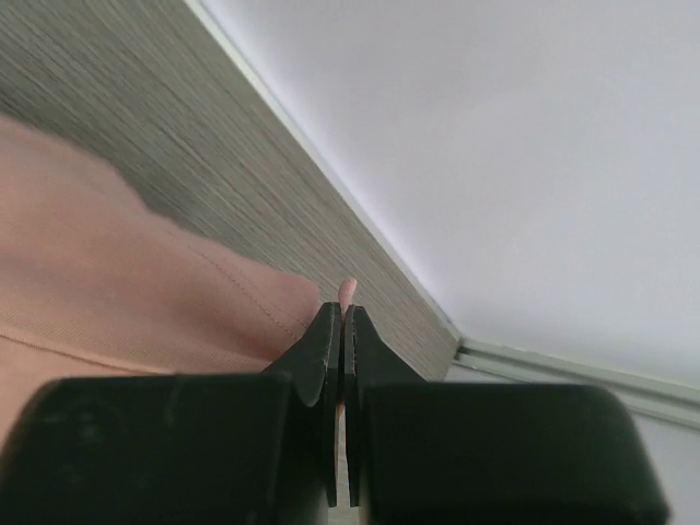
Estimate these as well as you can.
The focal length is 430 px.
From the viewpoint of this photo, the surface at x=348, y=70 is 234 mm away.
The depth at the surface at x=602, y=419 is 33 mm.
The z-distance from the camera to the surface at x=524, y=23 is 173 mm.
Out of the surface at x=547, y=303 and the surface at x=321, y=275, the one further from the camera is the surface at x=547, y=303.
Seen from the camera, the surface at x=464, y=185 lies at a depth of 274 mm.
The depth of the surface at x=455, y=125 is 234 mm.
